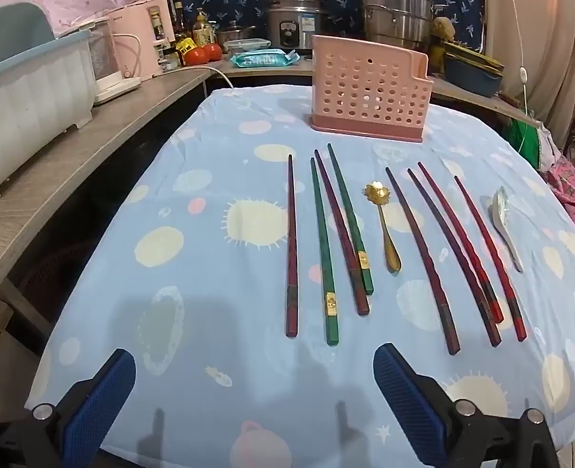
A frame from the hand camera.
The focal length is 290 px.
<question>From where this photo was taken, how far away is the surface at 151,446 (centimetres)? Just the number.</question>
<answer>12.6</answer>
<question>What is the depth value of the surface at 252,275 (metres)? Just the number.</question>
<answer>0.225</answer>
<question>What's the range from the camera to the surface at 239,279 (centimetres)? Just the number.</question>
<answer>22.2</answer>
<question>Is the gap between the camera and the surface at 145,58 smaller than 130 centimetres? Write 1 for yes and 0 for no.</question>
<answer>1</answer>
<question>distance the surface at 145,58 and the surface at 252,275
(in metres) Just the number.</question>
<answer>0.748</answer>
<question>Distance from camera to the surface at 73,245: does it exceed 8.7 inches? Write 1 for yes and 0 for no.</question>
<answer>1</answer>
